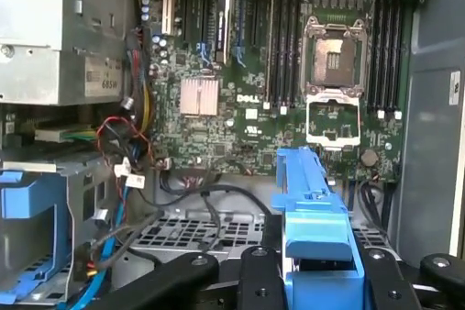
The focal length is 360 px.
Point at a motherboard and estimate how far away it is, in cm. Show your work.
Location: (278, 33)
Edges: (150, 44), (406, 56)
Size in the image = √((406 − 150)² + (56 − 44)²) = 256 px
Physical size ≈ 30.8 cm
Depth = focal length × physical size ÷ size in the image = 360 × 30.8 ÷ 256 = 43.3 cm
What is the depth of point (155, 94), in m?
0.441
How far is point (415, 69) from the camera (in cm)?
43.2
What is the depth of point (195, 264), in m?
0.108
